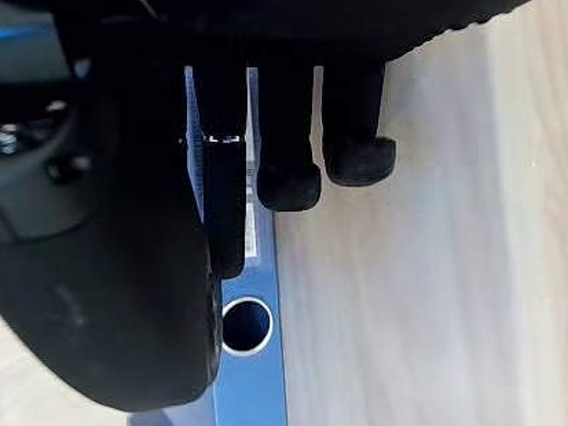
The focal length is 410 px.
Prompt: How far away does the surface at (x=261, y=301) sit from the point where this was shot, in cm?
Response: roughly 19.5 centimetres

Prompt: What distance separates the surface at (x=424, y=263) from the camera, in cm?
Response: roughly 12.8 centimetres

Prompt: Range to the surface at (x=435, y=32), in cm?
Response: roughly 6.2 centimetres

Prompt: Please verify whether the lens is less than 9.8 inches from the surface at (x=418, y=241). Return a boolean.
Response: true

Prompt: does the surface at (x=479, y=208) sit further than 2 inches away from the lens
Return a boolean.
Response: true

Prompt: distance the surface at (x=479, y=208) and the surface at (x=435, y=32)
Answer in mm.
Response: roughly 60 millimetres

